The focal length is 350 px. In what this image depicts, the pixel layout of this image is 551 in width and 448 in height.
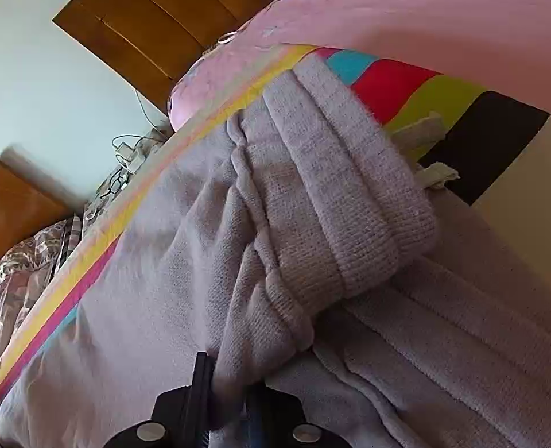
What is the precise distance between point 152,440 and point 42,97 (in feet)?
5.085

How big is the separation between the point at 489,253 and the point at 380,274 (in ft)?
0.142

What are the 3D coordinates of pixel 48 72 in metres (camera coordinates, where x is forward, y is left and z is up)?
(1.134, 0.879, 0.660)

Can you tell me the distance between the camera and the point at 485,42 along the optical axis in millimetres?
341

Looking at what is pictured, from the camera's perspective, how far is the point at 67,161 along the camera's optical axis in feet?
4.400

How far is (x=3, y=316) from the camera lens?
3.260 feet

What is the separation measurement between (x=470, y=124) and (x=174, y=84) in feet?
4.157

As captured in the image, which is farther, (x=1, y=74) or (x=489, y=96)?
(x=1, y=74)

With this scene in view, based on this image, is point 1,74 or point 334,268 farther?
point 1,74

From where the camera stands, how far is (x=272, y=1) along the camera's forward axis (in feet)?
3.703

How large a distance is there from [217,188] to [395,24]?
0.521m

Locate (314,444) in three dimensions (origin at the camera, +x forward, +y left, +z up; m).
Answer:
(0.068, -0.010, -0.048)

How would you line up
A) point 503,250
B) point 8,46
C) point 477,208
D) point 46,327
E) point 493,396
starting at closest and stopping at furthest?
point 493,396 → point 503,250 → point 477,208 → point 46,327 → point 8,46

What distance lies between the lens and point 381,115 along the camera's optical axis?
0.214 metres

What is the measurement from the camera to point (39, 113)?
3.912 feet

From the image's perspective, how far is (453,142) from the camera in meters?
0.166

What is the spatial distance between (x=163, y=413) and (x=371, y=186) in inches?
3.55

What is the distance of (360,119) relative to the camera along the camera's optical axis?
0.123 m

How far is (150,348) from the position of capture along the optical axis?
0.175 m

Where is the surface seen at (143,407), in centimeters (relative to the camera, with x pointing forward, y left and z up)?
(15.7, 6.7, -9.4)

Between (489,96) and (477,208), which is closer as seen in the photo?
(477,208)

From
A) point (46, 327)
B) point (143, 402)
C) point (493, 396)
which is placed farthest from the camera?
point (46, 327)

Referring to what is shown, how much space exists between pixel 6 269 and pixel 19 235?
203 mm
